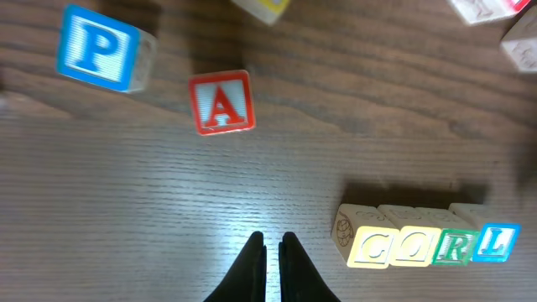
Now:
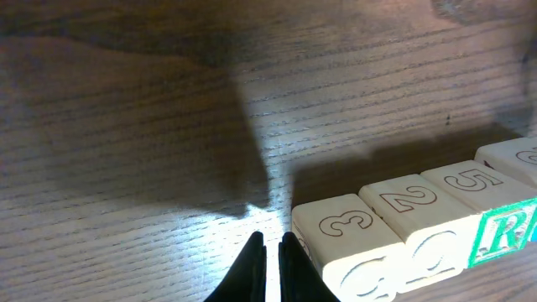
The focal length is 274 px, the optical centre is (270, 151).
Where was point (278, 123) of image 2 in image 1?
[346, 157]
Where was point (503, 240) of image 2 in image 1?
[454, 253]
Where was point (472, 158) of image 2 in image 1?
[447, 208]
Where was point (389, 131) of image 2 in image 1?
[400, 177]
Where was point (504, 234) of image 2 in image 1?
[455, 249]
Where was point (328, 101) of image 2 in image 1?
[372, 153]
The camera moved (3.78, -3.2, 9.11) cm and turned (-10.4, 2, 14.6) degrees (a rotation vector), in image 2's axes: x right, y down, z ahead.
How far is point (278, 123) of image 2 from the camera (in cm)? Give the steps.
Same point in image 1: (346, 157)
Lens distortion: small
With the camera's turn undone = (346, 157) rotated by (10.4, -2, -14.6) degrees = (330, 89)
Shift in x = 330 - 278 = 52 px
Pixels from centre = 330 - 270 = 60 px
Depth = (focal length × move right - pixels from centre × move ahead) / shift = (274 × 3.78 - 60 × 9.11) / 52 = (1035.72 - 546.6) / 52 = 489.12 / 52 = 9.4 cm
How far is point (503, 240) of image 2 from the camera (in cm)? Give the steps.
Same point in image 1: (454, 253)
Lens distortion: small
With the camera's turn undone = (454, 253) rotated by (10.4, -2, -14.6) degrees = (447, 153)
Shift in y = 153 - 240 = -87 px
Pixels from centre = 153 - 151 = 2 px
Depth = (focal length × move down - pixels from centre × move ahead) / shift = (274 × (-3.2) - 2 × 9.11) / (-87) = (-876.8 - 18.22) / (-87) = -895.02 / (-87) = 10.3 cm
